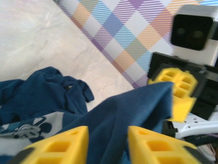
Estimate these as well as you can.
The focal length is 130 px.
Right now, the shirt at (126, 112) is 0.02 m from the gripper tips.
